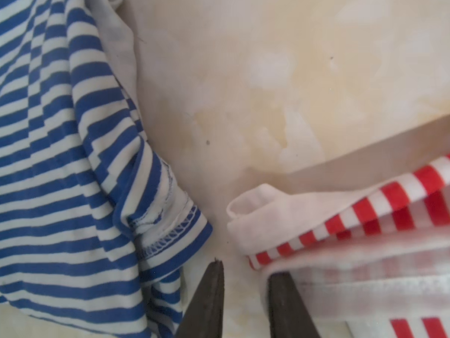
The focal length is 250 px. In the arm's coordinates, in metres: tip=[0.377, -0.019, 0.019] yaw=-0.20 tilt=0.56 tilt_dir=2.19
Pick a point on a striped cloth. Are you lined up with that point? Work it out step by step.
Striped cloth: pixel (39, 214)
Spot straight below the gripper: (249, 266)
Offset right in the image ≈ -0.098 m
Offset up in the image ≈ 0.015 m
Image right, in the arm's axes = (cos(yaw), sin(yaw)) = (cos(-0.20), sin(-0.20)) = (0.980, -0.199)
Image up, in the arm's axes = (-sin(yaw), cos(yaw)) = (0.199, 0.980)
Move = offset right × image right + offset up × image up = -0.098 × (0.980, -0.199) + 0.015 × (0.199, 0.980) = (-0.093, 0.034) m
New position = tip + move = (0.377, -0.019) + (-0.093, 0.034) = (0.284, 0.015) m
Distance to move = √((-0.093)² + 0.034²) = 0.099 m
Lined up (within 0.02 m)? 0.099 ≥ 0.02, so no
